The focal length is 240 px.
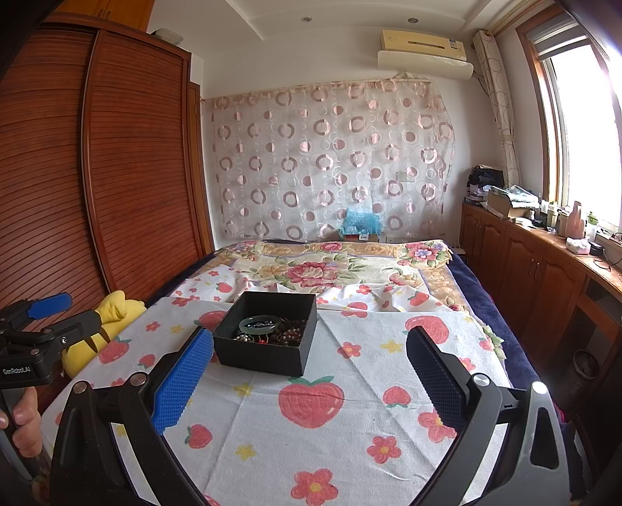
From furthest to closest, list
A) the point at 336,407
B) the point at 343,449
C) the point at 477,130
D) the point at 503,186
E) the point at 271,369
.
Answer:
1. the point at 477,130
2. the point at 503,186
3. the point at 271,369
4. the point at 336,407
5. the point at 343,449

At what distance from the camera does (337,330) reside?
380 mm

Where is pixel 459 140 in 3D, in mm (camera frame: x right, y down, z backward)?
(1357, -1107, -1652)

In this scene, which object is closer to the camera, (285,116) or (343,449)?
(343,449)

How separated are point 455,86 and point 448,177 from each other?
3.063 ft

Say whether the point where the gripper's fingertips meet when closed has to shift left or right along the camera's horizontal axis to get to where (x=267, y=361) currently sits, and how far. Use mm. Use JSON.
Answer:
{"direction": "left", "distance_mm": 56}

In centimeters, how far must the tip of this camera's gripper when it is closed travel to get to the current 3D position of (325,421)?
17.3

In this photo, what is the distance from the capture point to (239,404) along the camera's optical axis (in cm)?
25.0

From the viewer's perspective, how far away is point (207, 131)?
6.552 feet

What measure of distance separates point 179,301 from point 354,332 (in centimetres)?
39.7

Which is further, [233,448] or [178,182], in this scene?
[178,182]

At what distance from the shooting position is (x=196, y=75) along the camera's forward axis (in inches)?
66.21

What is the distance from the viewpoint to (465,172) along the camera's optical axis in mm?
1753

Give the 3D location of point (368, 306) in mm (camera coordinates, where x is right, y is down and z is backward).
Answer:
(225, 168, -896)

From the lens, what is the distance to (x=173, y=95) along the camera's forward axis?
3.111 ft

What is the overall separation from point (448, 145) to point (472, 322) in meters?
2.00

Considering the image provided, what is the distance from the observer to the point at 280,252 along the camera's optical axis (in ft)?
4.86

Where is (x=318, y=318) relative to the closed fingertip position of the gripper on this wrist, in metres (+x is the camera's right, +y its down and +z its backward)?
(0.013, 0.061, -0.285)

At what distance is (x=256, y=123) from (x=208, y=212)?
1.03m

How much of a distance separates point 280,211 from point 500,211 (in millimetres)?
1890

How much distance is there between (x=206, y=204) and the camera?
7.368 ft

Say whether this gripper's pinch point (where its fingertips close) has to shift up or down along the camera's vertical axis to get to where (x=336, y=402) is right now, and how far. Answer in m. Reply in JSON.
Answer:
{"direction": "down", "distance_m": 0.131}

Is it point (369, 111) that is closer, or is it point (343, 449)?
point (343, 449)

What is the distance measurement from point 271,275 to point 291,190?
114.5 cm

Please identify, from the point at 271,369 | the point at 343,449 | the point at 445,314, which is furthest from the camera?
the point at 445,314

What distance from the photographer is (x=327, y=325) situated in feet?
1.29

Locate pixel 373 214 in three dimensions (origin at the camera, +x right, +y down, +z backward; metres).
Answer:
(0.569, -0.429, -2.075)
